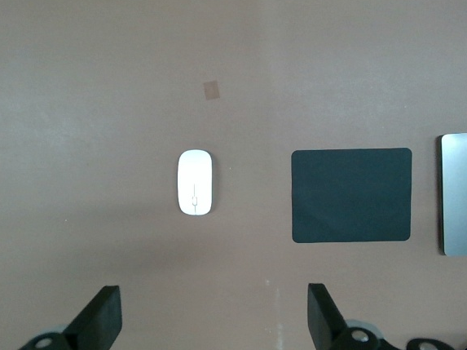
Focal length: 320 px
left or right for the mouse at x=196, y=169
Left.

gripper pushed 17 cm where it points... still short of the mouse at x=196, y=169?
Yes.

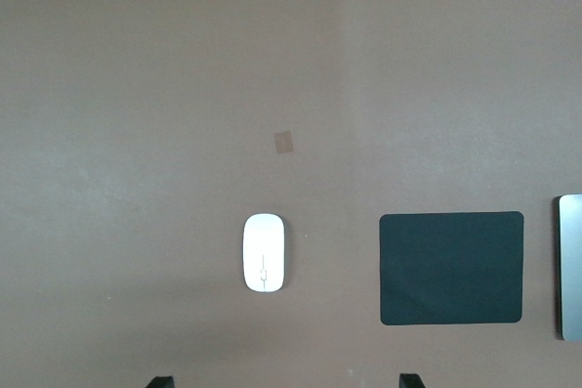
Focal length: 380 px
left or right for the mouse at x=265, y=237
Left.

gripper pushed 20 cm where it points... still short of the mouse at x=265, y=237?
Yes.

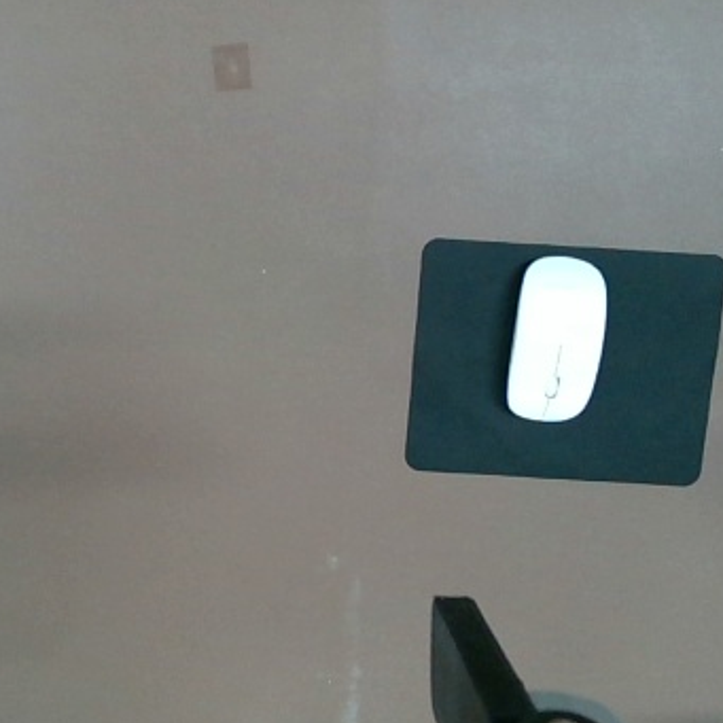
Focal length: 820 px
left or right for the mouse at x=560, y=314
Right.

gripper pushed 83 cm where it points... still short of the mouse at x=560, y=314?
No.

